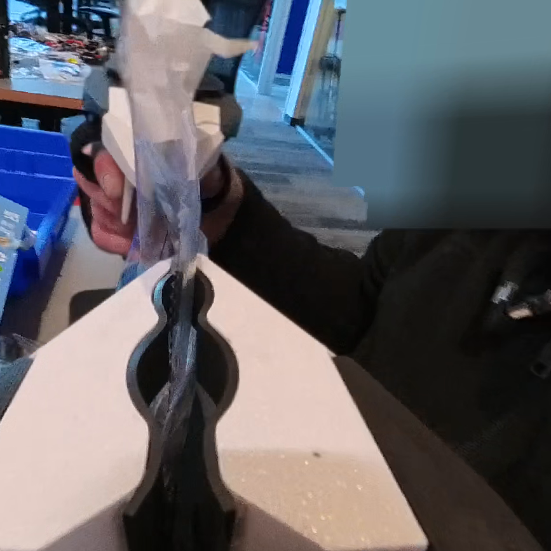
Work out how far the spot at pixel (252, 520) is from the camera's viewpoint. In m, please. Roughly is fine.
0.07 metres.

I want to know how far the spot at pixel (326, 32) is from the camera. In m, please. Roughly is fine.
4.10 metres.

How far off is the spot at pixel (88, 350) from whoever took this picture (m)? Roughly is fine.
0.09 metres.

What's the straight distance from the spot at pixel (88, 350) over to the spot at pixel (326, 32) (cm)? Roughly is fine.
440 centimetres.

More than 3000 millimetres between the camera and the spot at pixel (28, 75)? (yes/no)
No.

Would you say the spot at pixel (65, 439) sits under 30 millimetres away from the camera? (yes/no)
No.

